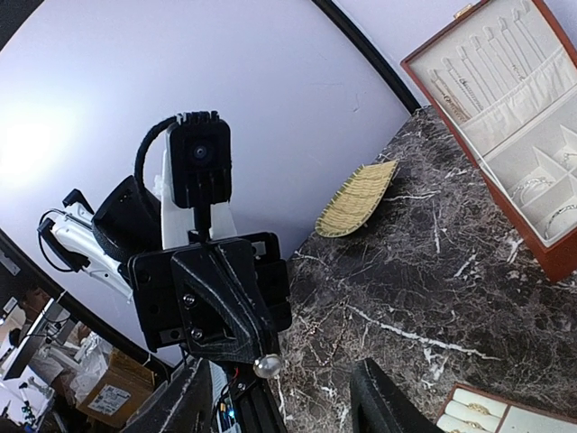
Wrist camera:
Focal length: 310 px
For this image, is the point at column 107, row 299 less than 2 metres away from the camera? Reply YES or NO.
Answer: YES
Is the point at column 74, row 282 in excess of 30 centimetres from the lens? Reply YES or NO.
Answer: YES
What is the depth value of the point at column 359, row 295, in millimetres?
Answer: 455 millimetres
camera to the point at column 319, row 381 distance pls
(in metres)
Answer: 0.384 metres
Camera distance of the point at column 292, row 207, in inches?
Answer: 29.8 inches
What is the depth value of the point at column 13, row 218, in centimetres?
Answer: 56.5 centimetres
